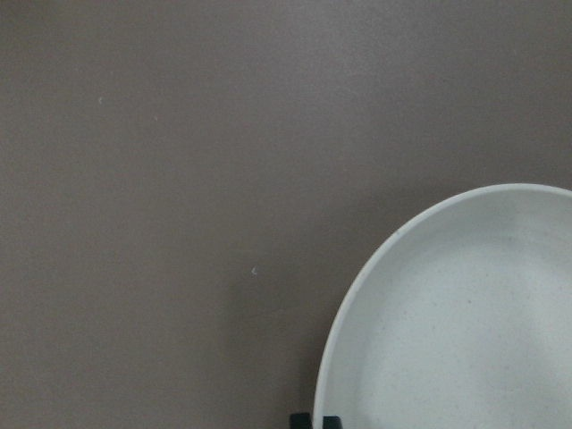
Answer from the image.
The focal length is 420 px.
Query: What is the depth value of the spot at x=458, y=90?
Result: The depth is 21.4 centimeters.
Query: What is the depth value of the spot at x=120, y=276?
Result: The depth is 16.6 centimeters.
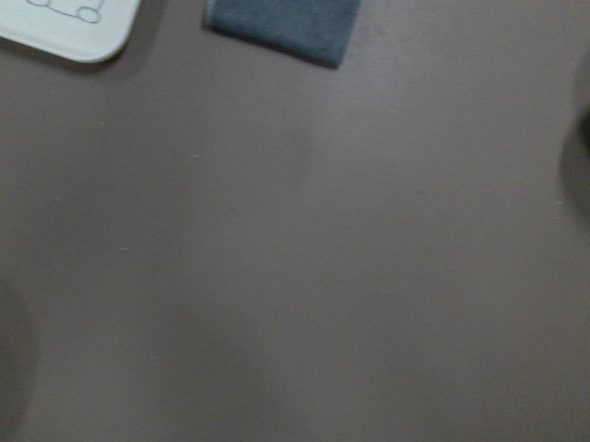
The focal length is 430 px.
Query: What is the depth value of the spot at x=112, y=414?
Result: The depth is 34.3 centimeters.
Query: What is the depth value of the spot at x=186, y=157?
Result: The depth is 35.4 centimeters.
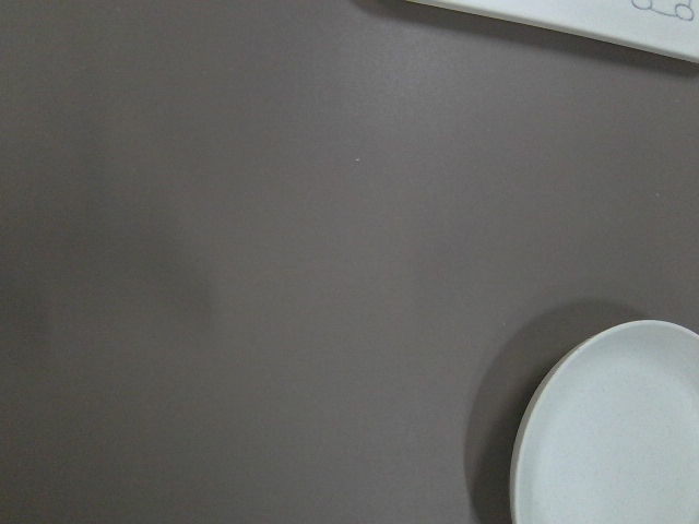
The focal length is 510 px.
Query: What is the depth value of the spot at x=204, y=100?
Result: The depth is 28.1 centimeters.
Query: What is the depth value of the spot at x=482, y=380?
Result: The depth is 32.8 centimeters.
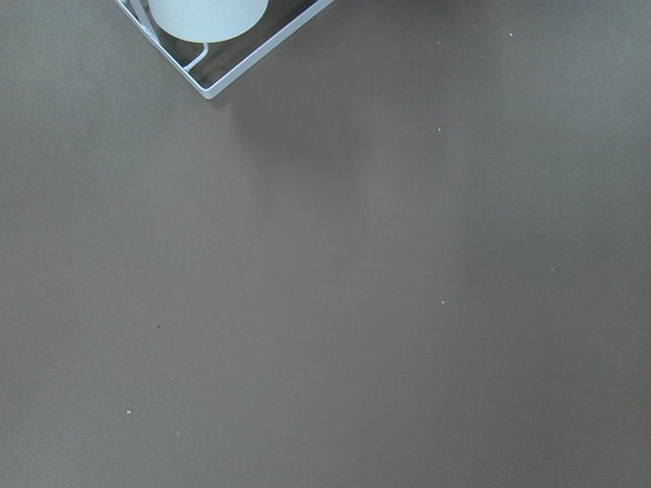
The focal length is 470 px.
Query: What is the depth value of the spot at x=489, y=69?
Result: The depth is 39.9 centimeters.
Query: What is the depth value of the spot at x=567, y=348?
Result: The depth is 36.4 centimeters.
